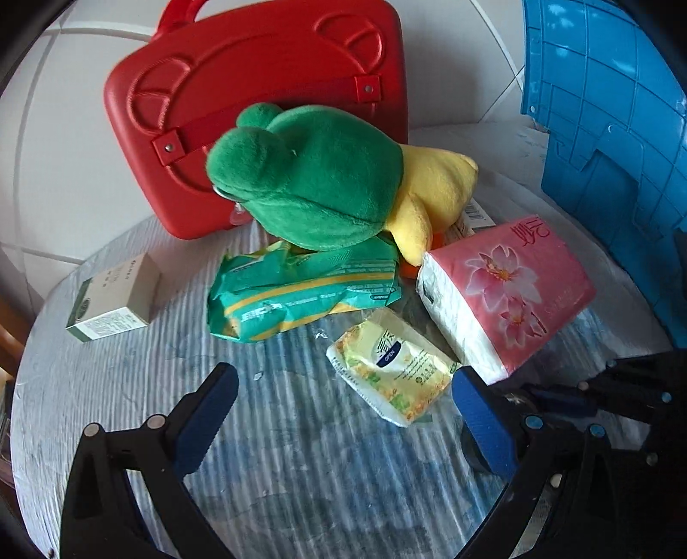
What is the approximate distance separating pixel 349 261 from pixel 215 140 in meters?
0.156

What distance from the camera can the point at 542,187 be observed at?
0.884ft

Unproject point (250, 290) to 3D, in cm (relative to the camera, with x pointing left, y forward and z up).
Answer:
(6.0, 16.5, 0.1)

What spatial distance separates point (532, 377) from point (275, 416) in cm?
17.7

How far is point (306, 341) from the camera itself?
0.603 feet

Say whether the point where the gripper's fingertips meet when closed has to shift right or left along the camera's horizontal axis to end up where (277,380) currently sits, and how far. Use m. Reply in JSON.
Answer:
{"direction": "left", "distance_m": 0.044}

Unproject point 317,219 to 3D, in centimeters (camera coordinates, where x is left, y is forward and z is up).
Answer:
(1.3, 13.6, 3.8)

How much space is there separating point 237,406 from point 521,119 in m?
0.835

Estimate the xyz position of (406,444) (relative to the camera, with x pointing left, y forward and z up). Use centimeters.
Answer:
(-3.8, 13.4, -9.0)

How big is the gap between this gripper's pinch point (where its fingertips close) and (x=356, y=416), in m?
0.046

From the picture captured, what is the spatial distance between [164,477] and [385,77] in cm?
29.1

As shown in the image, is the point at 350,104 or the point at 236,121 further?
the point at 350,104

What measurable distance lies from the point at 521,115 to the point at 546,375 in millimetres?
701

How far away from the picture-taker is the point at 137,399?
162 mm

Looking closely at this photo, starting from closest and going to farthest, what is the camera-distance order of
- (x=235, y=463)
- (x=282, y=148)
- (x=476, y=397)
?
(x=476, y=397)
(x=282, y=148)
(x=235, y=463)

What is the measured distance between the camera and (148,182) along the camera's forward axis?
0.588 feet

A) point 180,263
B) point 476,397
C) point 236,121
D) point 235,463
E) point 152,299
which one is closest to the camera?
point 476,397

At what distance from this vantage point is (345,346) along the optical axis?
164 millimetres

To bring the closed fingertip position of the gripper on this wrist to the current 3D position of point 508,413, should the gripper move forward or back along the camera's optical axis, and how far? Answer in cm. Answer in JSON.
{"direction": "back", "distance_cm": 6.0}

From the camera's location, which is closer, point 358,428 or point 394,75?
point 358,428

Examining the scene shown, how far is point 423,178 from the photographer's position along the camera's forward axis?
16.2cm

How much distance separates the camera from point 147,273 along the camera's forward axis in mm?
223

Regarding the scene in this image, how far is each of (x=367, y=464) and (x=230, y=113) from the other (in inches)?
10.61

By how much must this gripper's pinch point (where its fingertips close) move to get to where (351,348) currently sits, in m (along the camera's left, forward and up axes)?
(-0.006, 0.031, -0.001)

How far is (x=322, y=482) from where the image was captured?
0.125 meters

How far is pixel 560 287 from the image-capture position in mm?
125

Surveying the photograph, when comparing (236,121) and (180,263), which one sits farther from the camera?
(180,263)
